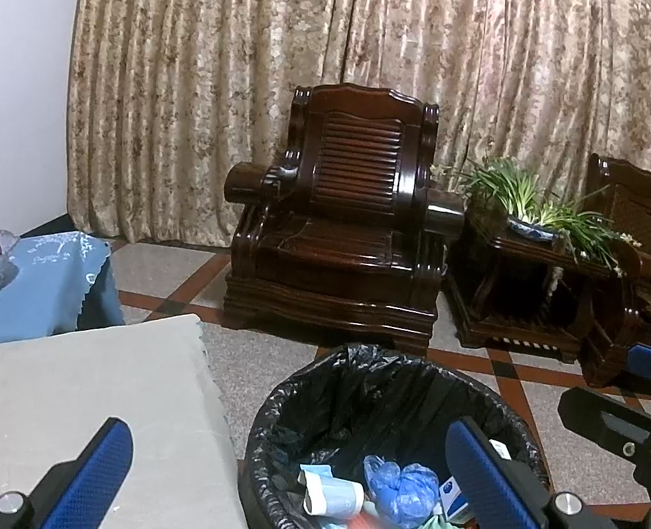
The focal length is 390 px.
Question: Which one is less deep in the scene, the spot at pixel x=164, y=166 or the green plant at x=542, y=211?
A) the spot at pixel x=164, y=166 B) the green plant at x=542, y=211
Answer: B) the green plant at x=542, y=211

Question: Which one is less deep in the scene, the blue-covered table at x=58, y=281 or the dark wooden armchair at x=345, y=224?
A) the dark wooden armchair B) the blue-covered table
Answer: B) the blue-covered table

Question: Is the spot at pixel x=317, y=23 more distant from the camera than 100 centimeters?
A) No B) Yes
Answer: B) Yes

